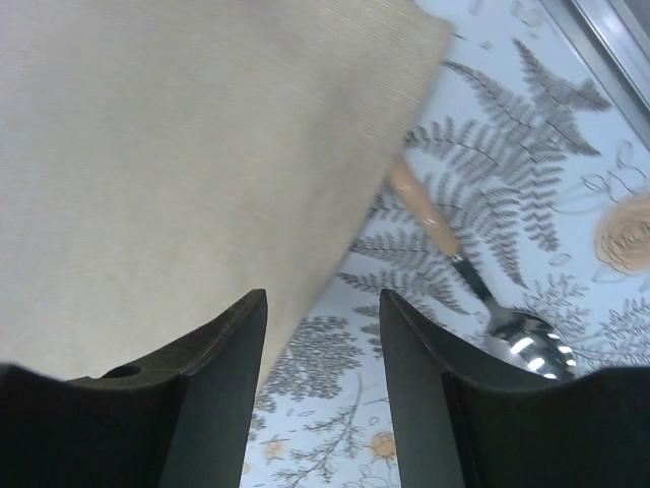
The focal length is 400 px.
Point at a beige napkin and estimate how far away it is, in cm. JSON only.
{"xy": [199, 147], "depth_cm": 17.5}
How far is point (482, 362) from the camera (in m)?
0.08
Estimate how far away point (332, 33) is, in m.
0.16
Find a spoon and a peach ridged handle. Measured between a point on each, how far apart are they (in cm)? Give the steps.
Spoon: pixel (522, 340), depth ≈ 19.8 cm
Peach ridged handle: pixel (402, 180), depth ≈ 17.7 cm
Difference in the image plane ≈ 9.9 cm
Depth difference = 19.8 - 17.7 = 2.1 cm
Straight-line distance = √(difference in the image plane² + depth difference²) = √(9.9² + 2.1²) = 10.1 cm
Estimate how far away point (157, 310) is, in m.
0.21
